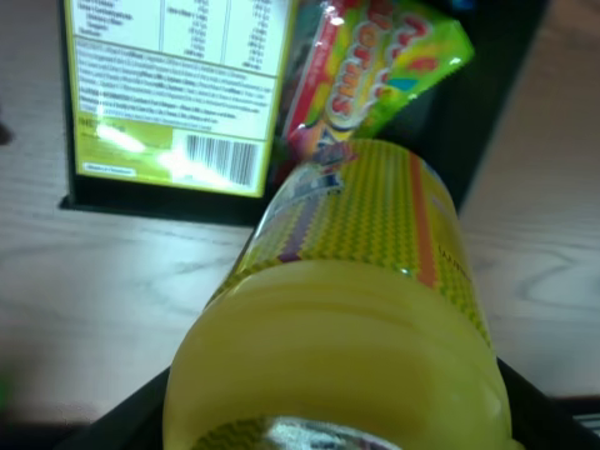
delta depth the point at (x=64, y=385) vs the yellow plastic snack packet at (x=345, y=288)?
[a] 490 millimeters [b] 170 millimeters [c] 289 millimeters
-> c
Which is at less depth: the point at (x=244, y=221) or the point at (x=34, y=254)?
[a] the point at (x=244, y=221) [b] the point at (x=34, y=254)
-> a
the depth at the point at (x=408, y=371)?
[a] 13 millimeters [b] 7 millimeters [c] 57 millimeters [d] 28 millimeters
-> c
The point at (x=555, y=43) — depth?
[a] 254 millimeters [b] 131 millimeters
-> a
